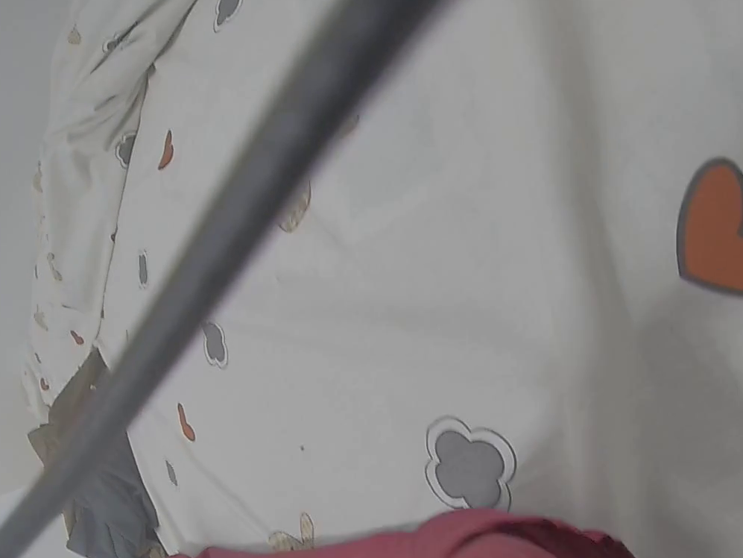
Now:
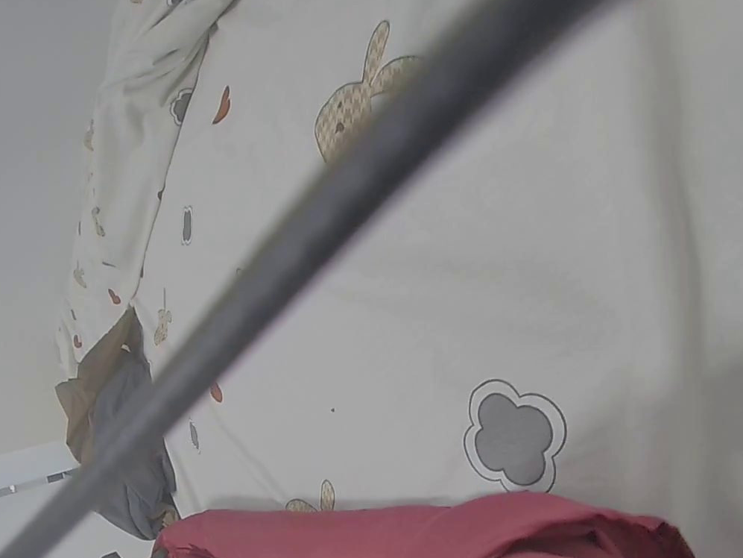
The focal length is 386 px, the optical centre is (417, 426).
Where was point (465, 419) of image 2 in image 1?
[423, 453]
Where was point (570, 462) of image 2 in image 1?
[523, 487]
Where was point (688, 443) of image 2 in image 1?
[626, 466]
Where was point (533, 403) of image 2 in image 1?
[484, 438]
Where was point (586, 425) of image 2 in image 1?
[531, 452]
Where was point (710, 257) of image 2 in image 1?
[633, 296]
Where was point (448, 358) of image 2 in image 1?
[402, 398]
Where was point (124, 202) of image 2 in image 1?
[78, 246]
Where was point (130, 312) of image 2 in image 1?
[95, 353]
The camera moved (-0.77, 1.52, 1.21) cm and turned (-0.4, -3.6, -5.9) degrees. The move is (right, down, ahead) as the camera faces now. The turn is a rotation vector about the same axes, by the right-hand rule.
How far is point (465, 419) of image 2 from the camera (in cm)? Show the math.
Match in image 1: (423, 453)
Lens distortion: small
With the camera's turn undone = (423, 453) rotated by (0.4, 3.6, 5.9) degrees = (445, 452)
Parallax in y = 452 − 419 = 33 px
Pixels from centre = 452 − 426 = 26 px
Depth = (focal length × move down − pixels from centre × move ahead) / parallax = (386 × 1.52 − 26 × 1.21) / 33 = (586.72 − 31.46) / 33 = 555.26 / 33 = 16.8 cm
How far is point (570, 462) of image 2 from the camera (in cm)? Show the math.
Match in image 1: (523, 487)
Lens distortion: small
With the camera's turn undone = (523, 487) rotated by (0.4, 3.6, 5.9) degrees = (543, 497)
Parallax in y = 497 − 462 = 35 px
Pixels from centre = 497 − 426 = 71 px
Depth = (focal length × move down − pixels from centre × move ahead) / parallax = (386 × 1.52 − 71 × 1.21) / 35 = (586.72 − 85.91) / 35 = 500.81 / 35 = 14.3 cm
